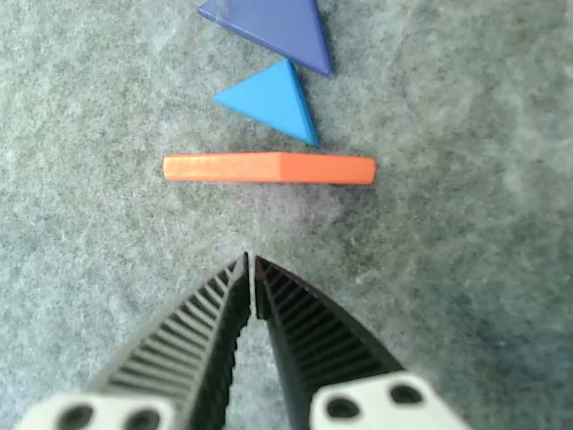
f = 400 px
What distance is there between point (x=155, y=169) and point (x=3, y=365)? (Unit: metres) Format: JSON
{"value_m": 0.125}
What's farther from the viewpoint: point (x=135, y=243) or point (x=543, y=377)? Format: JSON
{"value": "point (x=135, y=243)"}
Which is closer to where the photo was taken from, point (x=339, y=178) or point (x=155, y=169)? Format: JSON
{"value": "point (x=339, y=178)"}
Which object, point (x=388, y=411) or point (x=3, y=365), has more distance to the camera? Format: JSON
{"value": "point (x=3, y=365)"}
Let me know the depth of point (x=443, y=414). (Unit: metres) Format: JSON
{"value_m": 0.070}
